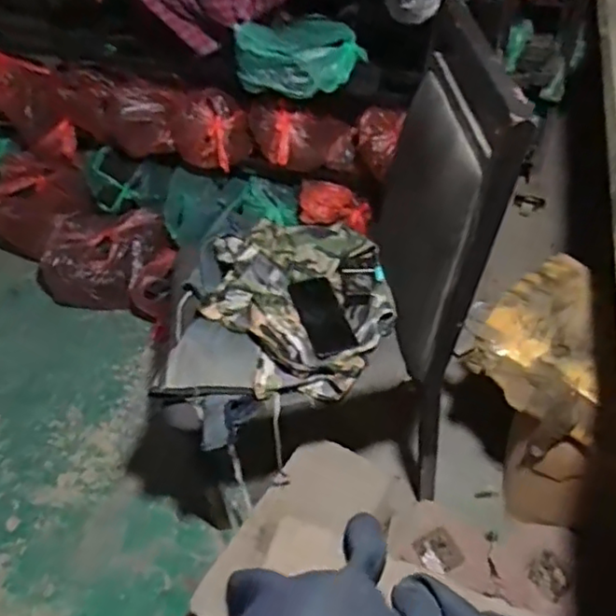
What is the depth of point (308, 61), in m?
1.266
